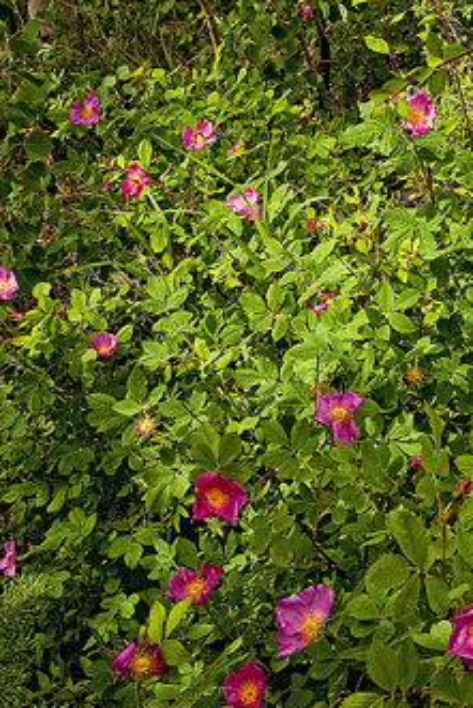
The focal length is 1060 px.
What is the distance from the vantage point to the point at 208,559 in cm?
139

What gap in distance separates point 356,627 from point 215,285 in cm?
93

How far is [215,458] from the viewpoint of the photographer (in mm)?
1268

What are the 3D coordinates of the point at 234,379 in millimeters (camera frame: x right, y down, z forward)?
(-2, 37, 1587)

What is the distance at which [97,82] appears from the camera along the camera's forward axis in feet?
11.4

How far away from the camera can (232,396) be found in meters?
1.67

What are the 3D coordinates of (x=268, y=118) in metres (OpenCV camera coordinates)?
(0.07, -0.52, 2.32)

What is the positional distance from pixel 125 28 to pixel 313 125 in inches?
67.5

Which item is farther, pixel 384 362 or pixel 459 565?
pixel 384 362

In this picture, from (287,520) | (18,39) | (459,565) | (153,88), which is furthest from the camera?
(153,88)

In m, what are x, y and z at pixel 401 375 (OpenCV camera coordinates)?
(0.24, 0.03, 1.50)

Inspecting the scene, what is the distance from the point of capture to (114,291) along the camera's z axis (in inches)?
80.8

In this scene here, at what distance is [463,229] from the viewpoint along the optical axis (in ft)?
5.19

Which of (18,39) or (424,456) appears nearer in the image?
(424,456)

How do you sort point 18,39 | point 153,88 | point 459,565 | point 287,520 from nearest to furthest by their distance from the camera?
point 459,565, point 287,520, point 18,39, point 153,88

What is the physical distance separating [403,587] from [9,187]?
1.06 metres

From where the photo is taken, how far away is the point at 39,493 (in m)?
1.79

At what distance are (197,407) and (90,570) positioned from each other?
1.48 ft

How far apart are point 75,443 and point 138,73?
3.02 ft

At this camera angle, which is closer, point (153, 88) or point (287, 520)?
point (287, 520)

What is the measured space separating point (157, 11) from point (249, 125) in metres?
1.46

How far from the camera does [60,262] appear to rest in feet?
6.93

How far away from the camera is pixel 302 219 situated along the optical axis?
1.93m
